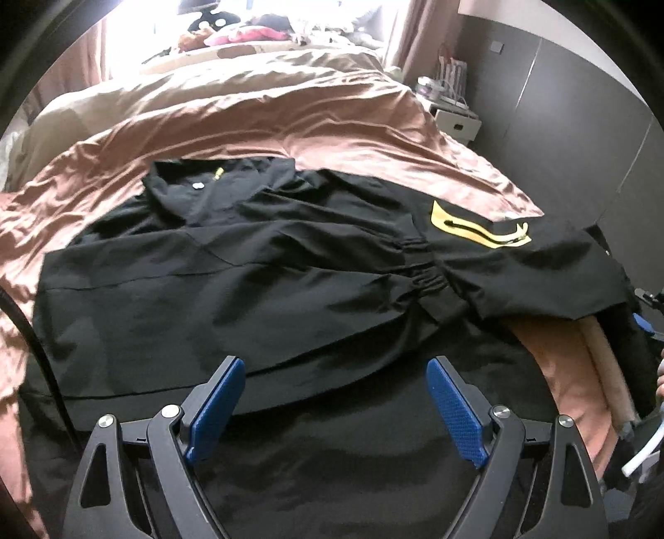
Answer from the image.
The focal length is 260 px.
In camera coordinates, the spot at pixel (x=118, y=316) has a depth of 18.1 cm.
Weighing the spot at pixel (x=204, y=395) against the spot at pixel (x=154, y=103) for camera distance, the nearer is the spot at pixel (x=204, y=395).
Seen from the camera, the spot at pixel (x=431, y=239) lies further off than the spot at pixel (x=382, y=289) by about 8.7 cm.
Measured in 3D, the distance from the spot at pixel (x=413, y=89) to the spot at pixel (x=382, y=289) is 146.0 cm.
The camera is separated from the spot at pixel (x=413, y=89) by 106.8 cm.
As the crow flies, the spot at pixel (x=118, y=316) to the spot at pixel (x=154, y=103) is 70.5 cm.
